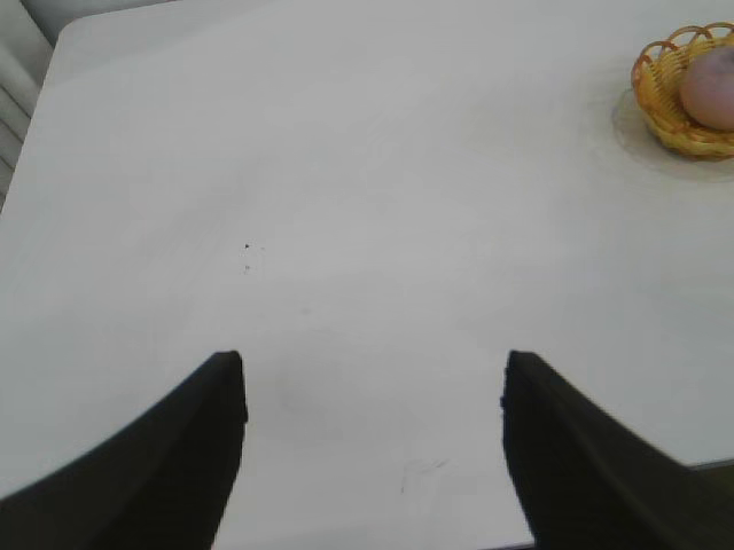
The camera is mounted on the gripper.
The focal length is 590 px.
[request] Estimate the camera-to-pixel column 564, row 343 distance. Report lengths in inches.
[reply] 14.7 inches from the camera.
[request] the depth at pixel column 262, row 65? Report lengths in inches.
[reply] It's roughly 22.0 inches from the lens.
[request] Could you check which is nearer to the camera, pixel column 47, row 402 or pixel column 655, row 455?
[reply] The nearer one is pixel column 655, row 455.
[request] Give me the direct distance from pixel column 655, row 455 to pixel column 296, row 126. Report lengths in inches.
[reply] That's roughly 18.1 inches.
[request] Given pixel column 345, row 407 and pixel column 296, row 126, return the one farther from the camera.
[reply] Pixel column 296, row 126 is more distant.
